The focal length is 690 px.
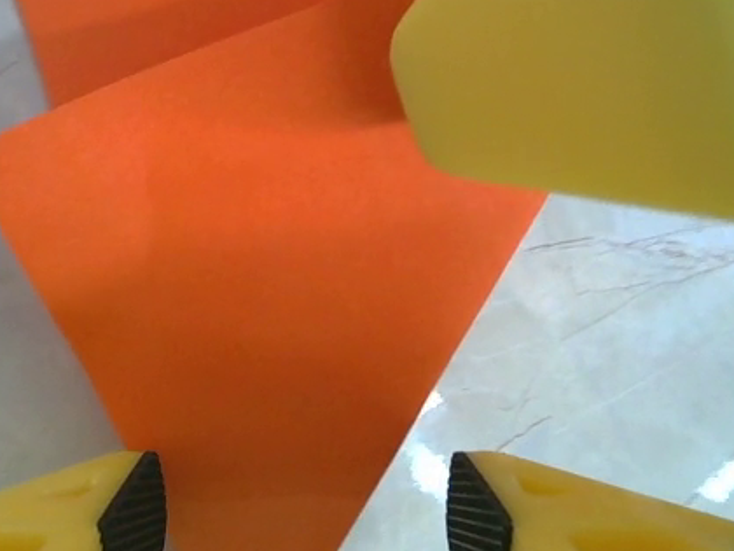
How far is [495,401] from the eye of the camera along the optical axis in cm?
13.7

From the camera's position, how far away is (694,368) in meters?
0.166

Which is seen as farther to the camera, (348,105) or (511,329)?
(511,329)

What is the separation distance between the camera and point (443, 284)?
0.123 meters

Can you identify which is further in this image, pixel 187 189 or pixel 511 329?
pixel 511 329

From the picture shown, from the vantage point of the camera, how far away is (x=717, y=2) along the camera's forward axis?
1.65 inches

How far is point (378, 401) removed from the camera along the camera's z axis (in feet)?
0.395

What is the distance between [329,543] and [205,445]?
0.092 ft

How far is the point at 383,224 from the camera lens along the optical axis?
4.59 inches

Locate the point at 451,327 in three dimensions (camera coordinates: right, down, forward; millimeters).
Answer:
(15, 9, 126)

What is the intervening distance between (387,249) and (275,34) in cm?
4.0

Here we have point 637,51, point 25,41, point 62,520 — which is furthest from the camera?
point 25,41

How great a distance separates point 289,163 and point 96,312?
0.123 ft

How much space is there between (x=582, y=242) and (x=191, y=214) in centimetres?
8.5

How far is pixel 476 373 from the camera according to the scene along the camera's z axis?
135 mm

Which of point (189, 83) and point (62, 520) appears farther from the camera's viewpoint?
point (189, 83)

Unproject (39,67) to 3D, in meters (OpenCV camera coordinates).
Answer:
(-0.048, -0.031, 0.095)

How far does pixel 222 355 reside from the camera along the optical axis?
108 millimetres

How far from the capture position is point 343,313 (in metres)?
0.116

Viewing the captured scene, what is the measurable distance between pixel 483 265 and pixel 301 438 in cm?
4.4

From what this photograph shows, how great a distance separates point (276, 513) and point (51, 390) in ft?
0.135

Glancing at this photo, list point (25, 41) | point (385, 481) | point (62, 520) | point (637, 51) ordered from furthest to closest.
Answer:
1. point (385, 481)
2. point (25, 41)
3. point (62, 520)
4. point (637, 51)

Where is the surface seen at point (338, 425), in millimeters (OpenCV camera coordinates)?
(-5, 25, 117)
